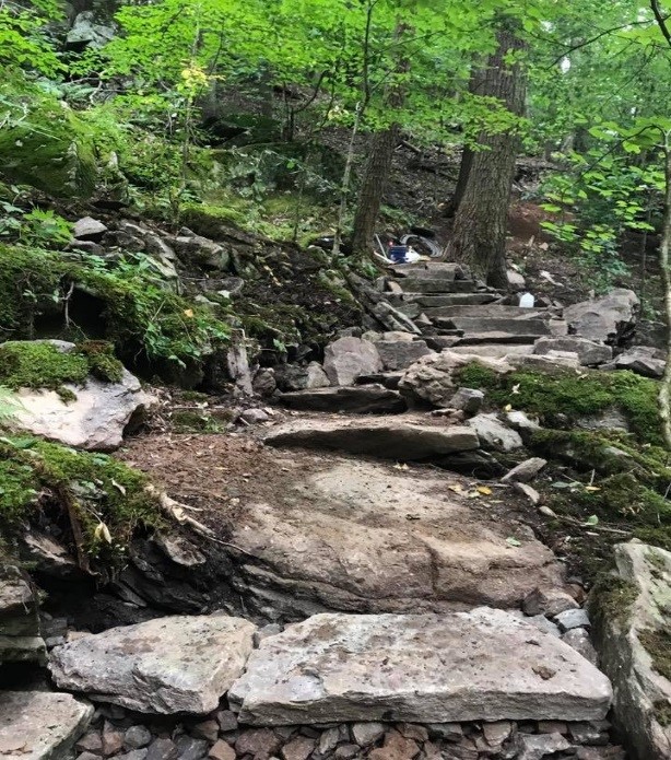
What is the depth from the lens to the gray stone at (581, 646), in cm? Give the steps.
Edge pixels: (563, 633), (597, 662)
Real size across the view ~ 18.9 cm
Size in the image = sqrt((597 - 563)**2 + (662 - 633)**2) = 45 px
Focal length ~ 580 px
Distance = focal length * real size / size in the image = 580 * 18.9 / 45 = 243.6 cm
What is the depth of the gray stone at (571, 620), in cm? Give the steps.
Edge pixels: (555, 622), (588, 616)
Real size across the view ~ 14.9 cm
Size in the image = sqrt((588 - 555)**2 + (622 - 616)**2) = 34 px
Distance = focal length * real size / size in the image = 580 * 14.9 / 34 = 254.2 cm
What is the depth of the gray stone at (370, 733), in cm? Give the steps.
Edge pixels: (350, 731), (385, 731)
Real size across the view ~ 12.1 cm
Size in the image = 385 - 350 = 35 px
Distance = focal length * real size / size in the image = 580 * 12.1 / 35 = 200.5 cm
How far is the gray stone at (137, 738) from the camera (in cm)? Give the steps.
Edge pixels: (123, 737), (151, 737)
Real size across the view ~ 9.7 cm
Size in the image = 151 - 123 = 28 px
Distance = focal length * real size / size in the image = 580 * 9.7 / 28 = 200.9 cm
